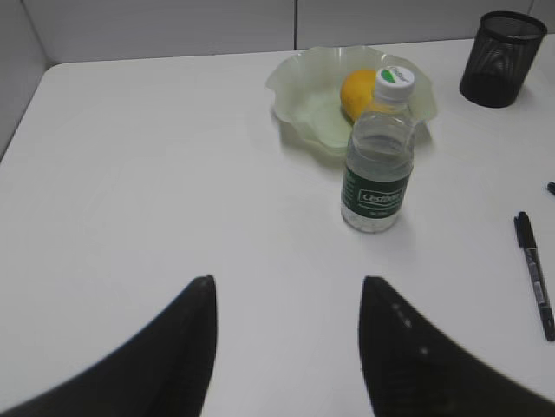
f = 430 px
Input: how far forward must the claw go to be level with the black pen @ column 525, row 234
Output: 29.1 cm
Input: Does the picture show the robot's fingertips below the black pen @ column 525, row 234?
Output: Yes
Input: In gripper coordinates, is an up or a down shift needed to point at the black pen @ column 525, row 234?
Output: Down
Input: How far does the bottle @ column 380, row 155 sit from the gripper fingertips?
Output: 27.3 cm
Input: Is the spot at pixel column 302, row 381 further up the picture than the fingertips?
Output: No
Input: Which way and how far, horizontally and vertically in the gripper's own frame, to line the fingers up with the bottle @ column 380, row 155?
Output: 8.5 cm right, 3.1 cm down
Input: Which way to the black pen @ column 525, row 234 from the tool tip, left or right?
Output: Right
